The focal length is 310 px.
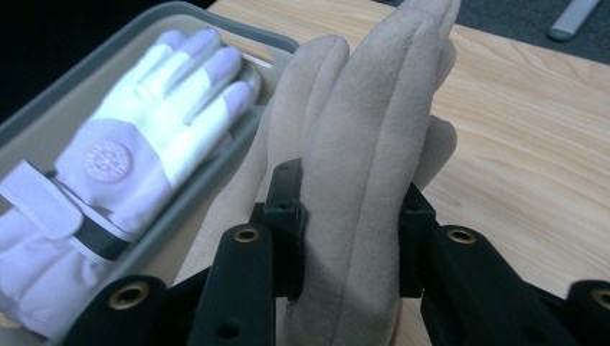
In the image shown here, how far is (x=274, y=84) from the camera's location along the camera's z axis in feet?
0.94

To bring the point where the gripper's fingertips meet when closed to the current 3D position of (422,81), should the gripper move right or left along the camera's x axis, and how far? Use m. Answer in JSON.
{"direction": "right", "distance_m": 0.020}

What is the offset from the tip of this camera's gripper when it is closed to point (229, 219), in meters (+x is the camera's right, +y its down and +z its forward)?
(-0.039, 0.012, 0.012)

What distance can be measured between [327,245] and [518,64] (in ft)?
1.04

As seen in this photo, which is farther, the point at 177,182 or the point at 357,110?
the point at 177,182

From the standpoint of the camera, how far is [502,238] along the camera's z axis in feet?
0.73

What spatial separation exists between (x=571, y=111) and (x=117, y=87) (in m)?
0.38

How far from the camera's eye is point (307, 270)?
8.0 centimetres

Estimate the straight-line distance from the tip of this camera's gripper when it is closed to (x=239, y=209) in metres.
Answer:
0.04

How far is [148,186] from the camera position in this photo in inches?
8.97

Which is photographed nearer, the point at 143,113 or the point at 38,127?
the point at 143,113

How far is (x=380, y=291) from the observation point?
77mm

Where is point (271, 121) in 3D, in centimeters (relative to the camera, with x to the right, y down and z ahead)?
(-1.4, -2.2, 13.3)

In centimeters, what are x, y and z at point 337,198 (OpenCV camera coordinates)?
(0.8, 0.6, 7.8)

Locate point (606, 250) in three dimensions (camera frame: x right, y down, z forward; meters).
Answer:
(0.201, 0.052, 0.208)

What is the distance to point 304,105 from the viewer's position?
0.13 metres

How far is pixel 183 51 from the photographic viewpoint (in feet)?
0.85

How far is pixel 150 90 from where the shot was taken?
0.791 feet

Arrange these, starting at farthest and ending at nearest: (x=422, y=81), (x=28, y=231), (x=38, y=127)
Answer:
(x=38, y=127)
(x=28, y=231)
(x=422, y=81)

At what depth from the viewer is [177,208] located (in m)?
0.18

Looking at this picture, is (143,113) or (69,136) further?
(69,136)

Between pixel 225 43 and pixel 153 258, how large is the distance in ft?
0.63

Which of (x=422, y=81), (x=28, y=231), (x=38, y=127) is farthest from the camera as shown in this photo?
(x=38, y=127)

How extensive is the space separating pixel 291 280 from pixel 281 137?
6.5 cm

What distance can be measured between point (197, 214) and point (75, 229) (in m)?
0.09

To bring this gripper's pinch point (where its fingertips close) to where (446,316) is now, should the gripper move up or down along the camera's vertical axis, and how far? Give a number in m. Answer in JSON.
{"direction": "down", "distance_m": 0.023}

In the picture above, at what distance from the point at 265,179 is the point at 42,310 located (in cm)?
18.4
